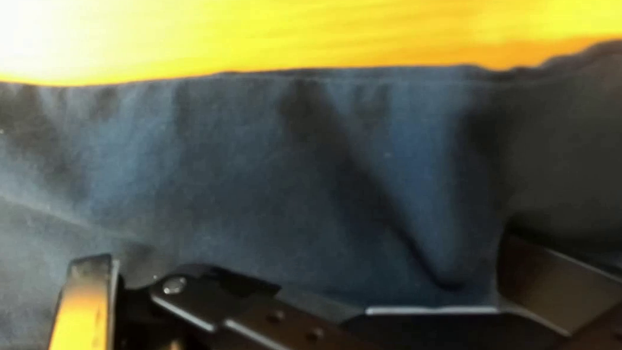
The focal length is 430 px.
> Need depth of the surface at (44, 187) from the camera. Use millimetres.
149 mm
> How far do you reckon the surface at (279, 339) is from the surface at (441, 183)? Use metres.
0.074 m
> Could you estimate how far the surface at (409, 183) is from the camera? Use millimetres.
137 mm
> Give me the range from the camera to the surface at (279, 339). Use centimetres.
8.4 cm
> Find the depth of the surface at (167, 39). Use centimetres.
13.8 cm
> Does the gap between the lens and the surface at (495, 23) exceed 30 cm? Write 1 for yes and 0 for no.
0
